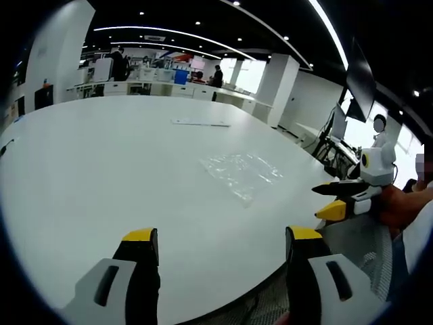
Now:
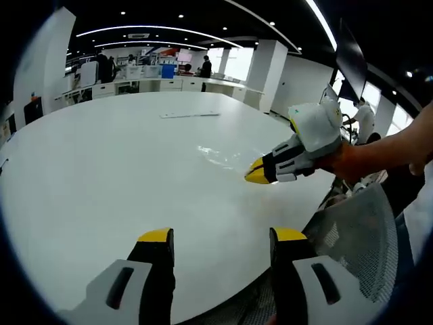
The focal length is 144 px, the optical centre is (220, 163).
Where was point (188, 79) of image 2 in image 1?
[200, 87]
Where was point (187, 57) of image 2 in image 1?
[200, 64]
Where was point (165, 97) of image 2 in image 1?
[176, 102]
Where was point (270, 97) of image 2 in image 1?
[279, 111]
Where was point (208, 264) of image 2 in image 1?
[205, 270]
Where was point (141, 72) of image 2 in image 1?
[154, 75]
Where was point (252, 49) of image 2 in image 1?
[264, 62]
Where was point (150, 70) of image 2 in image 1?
[163, 73]
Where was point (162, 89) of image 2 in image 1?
[174, 94]
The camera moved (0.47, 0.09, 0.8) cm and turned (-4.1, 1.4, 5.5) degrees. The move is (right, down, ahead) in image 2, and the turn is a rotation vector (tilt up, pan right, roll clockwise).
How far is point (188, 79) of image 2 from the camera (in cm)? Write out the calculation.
Match in image 1: (200, 87)
Lens distortion: too large to triangulate
Estimated depth ≈ 214.1 cm
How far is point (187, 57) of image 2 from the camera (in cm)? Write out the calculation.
Match in image 1: (200, 64)
Lens distortion: too large to triangulate
Estimated depth ≈ 482.4 cm
